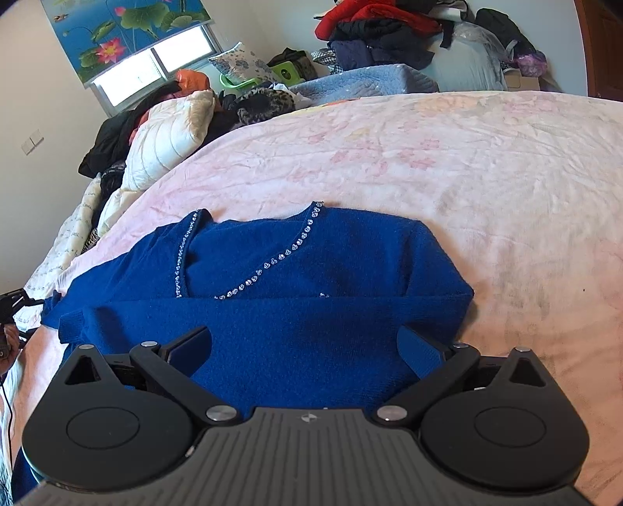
<question>Where along the depth axis is the spot at pixel column 238, row 125, counting from the camera, in inches?</question>
<answer>26.6 inches from the camera.</answer>
<question>How far into the scene is the spot at pixel column 200, row 30, counting from the camera, in inches?</question>
<answer>The depth is 68.4 inches.</answer>
<question>The spot at pixel column 531, row 268 and the spot at pixel column 184, row 178: which one is nearer to the camera?</question>
<answer>The spot at pixel column 531, row 268, I think.</answer>
<question>What distance is the spot at pixel column 353, row 32 from the camera at, in inches?</question>
<answer>Around 43.5 inches.</answer>
<question>Which one is more in the foreground, the spot at pixel column 439, row 329 or the spot at pixel column 242, row 342?</question>
<answer>Should be the spot at pixel column 439, row 329.</answer>
